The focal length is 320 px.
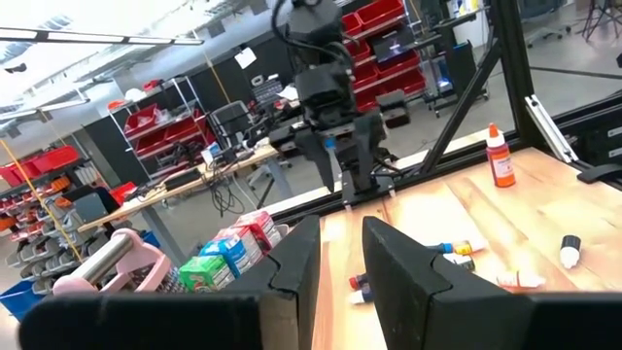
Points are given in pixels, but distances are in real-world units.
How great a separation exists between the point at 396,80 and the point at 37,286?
4.576 metres

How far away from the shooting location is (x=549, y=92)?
10.302ft

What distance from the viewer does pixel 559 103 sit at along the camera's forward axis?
283.4 cm

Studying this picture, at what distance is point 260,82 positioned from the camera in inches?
186.25

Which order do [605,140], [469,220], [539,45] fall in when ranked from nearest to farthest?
[469,220]
[605,140]
[539,45]

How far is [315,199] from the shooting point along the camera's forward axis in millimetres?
832

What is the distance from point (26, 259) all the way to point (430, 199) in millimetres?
3470

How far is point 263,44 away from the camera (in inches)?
182.01

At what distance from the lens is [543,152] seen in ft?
2.081

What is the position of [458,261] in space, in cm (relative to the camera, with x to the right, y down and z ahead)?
(20.3, 11.6, 43.9)

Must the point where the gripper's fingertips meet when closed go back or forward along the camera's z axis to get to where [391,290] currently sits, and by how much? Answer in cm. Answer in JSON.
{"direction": "back", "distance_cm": 3.1}

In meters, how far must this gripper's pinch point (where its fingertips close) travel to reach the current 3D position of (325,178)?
0.285

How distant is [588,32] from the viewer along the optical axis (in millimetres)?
3983

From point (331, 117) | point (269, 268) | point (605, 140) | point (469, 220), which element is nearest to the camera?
point (269, 268)

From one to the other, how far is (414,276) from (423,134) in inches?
149.02

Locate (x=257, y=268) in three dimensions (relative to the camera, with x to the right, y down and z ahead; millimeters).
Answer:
(-12, 20, 68)

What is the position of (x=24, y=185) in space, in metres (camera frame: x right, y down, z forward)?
(-2.303, 0.056, 2.483)

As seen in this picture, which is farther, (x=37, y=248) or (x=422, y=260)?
(x=37, y=248)

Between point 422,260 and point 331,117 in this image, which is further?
point 331,117

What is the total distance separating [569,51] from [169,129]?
549.2cm

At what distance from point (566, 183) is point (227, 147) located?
2277 mm

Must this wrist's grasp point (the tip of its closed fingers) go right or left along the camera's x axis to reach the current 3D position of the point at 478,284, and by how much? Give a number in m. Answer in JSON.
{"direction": "right", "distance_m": 0.022}

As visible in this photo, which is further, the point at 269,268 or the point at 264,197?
the point at 264,197

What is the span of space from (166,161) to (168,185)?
9.040 ft

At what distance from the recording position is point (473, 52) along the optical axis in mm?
3643

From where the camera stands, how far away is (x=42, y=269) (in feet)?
9.050

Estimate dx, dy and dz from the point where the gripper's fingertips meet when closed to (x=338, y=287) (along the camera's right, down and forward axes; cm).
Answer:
(3.1, 16.0, 40.8)
